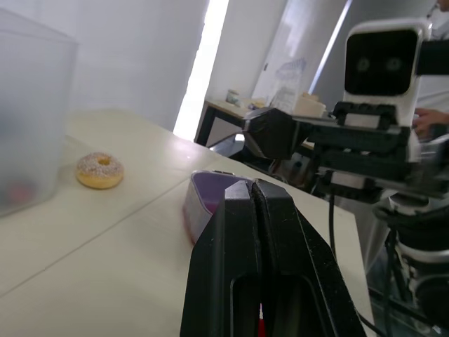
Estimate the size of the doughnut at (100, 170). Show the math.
Real size ≈ 7.7 cm
Edge pixels: (75, 170), (123, 170)
Size in pixels = 123 - 75 = 48 px
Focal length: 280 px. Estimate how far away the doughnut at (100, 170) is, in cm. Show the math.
Distance from the camera = focal length * real size / size in pixels = 280 * 7.7 / 48 = 44.9 cm
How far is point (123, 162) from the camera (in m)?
0.562
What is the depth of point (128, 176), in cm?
52.1
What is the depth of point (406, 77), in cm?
15.3
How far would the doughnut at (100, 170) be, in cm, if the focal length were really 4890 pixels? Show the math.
Distance from the camera = focal length * real size / size in pixels = 4890 * 7.7 / 48 = 784.4 cm
